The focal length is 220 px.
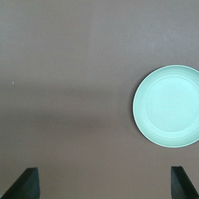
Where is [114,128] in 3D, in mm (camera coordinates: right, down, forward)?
(44, 81, 637)

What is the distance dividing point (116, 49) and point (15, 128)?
0.37 metres

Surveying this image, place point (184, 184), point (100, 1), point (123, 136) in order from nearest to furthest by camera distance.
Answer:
point (184, 184) → point (100, 1) → point (123, 136)

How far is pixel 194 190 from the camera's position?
116mm

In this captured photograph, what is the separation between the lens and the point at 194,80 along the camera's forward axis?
23.04 inches

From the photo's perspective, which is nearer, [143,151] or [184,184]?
[184,184]

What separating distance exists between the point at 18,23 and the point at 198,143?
23.60 inches

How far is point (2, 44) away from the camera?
62.9 cm

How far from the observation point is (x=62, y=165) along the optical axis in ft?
2.21

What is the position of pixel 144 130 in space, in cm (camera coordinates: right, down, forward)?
(12.3, 8.5, 61.1)

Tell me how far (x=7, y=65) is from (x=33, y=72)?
75 mm

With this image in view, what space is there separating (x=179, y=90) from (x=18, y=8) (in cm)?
48.8

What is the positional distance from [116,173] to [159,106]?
0.23m

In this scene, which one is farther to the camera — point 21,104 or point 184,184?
point 21,104

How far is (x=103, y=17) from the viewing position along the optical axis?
587 mm

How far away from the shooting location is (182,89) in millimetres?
595

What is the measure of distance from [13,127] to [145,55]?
425mm

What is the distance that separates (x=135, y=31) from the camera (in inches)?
22.98

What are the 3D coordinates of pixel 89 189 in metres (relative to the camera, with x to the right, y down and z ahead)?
(-0.029, 0.266, 0.679)

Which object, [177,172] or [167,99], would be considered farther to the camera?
[167,99]

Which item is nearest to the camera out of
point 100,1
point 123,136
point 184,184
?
point 184,184

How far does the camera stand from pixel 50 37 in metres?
0.61

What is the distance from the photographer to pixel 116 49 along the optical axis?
59.8 cm
